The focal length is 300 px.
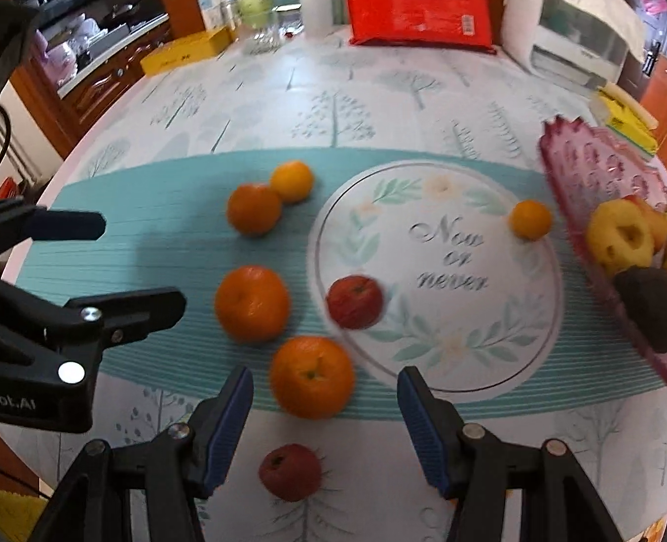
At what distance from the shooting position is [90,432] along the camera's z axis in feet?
0.487

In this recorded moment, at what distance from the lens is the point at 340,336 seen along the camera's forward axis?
0.182m

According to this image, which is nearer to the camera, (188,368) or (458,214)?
(188,368)

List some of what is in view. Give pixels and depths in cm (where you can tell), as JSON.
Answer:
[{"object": "orange", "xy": [311, 378], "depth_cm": 13.6}, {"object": "pink bowl", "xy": [571, 161]}]

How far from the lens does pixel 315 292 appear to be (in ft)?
0.650

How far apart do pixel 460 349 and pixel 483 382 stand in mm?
27

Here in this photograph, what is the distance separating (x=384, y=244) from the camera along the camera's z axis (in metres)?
0.214

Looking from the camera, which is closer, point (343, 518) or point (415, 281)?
point (343, 518)

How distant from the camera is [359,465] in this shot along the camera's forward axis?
14.4 centimetres

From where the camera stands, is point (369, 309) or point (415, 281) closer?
point (369, 309)

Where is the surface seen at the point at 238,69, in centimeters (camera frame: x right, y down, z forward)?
(-15.3, -33.8, 40.2)

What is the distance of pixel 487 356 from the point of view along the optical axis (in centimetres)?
17.0

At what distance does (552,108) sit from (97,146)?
0.721 meters

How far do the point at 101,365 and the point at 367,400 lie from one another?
0.660ft

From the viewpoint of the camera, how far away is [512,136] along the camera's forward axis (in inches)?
11.19

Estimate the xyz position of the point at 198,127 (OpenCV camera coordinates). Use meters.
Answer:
(-0.162, -0.179, 0.313)

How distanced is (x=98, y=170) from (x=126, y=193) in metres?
0.111

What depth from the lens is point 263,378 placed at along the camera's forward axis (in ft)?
0.562
